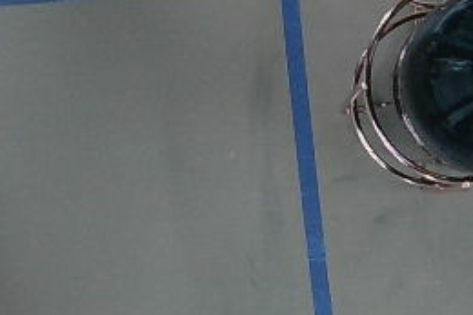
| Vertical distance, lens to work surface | 46.4 centimeters |
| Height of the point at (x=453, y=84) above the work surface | 17.3 centimeters |
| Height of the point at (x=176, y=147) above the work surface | 0.0 centimeters |
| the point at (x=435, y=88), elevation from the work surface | 16.7 centimeters |
